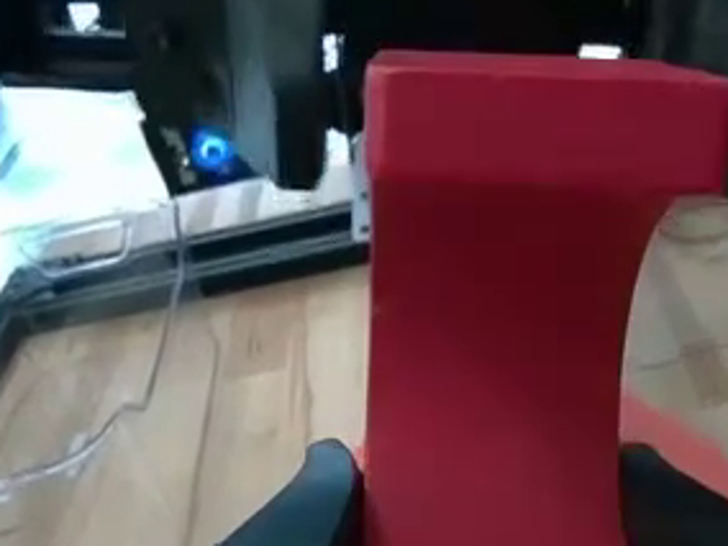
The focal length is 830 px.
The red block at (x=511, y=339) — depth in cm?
Approximately 8.9cm
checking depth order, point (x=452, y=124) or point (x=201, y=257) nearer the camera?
Point (x=452, y=124)
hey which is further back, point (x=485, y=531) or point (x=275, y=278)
Point (x=275, y=278)
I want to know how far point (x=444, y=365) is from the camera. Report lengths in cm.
Approximately 8.9cm
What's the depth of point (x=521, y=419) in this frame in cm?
Approximately 8.9cm
